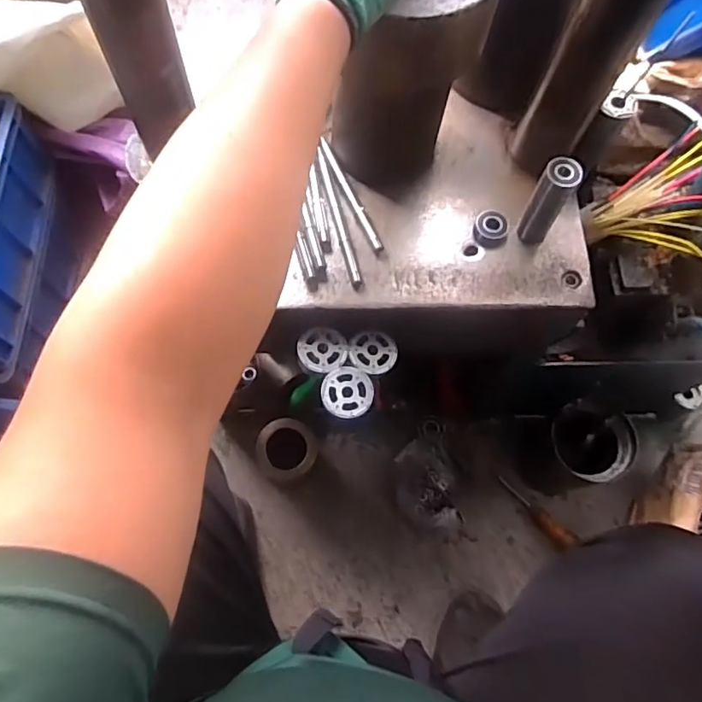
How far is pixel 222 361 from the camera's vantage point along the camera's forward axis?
0.898ft

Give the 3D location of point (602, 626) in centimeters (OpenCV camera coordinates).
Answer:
(21.5, 23.6, 49.1)

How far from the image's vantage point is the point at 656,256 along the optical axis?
2.227ft

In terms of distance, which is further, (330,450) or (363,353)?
(330,450)

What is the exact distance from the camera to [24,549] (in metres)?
0.197

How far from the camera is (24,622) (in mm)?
186

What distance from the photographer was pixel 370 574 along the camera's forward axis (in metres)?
0.878

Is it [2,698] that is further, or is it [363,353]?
[363,353]

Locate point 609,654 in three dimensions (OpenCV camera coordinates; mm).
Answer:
(218, 257, 485)

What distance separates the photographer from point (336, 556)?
2.915 feet

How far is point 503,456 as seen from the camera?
94.4 cm

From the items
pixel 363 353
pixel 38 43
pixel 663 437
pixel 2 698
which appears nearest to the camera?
pixel 2 698

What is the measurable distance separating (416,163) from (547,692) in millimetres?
523

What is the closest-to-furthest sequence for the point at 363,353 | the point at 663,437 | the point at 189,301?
the point at 189,301
the point at 363,353
the point at 663,437

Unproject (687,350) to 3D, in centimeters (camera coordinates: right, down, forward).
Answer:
(44.3, 0.0, 76.3)

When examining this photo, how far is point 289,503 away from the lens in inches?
35.80

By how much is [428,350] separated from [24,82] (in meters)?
0.754

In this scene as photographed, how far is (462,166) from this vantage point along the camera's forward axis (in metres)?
0.615

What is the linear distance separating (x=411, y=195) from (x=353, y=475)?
0.493 meters

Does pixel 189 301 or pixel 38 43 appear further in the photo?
pixel 38 43

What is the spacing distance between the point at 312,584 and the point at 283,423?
26.3cm

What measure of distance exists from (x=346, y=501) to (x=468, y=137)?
579 mm

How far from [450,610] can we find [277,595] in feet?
0.856
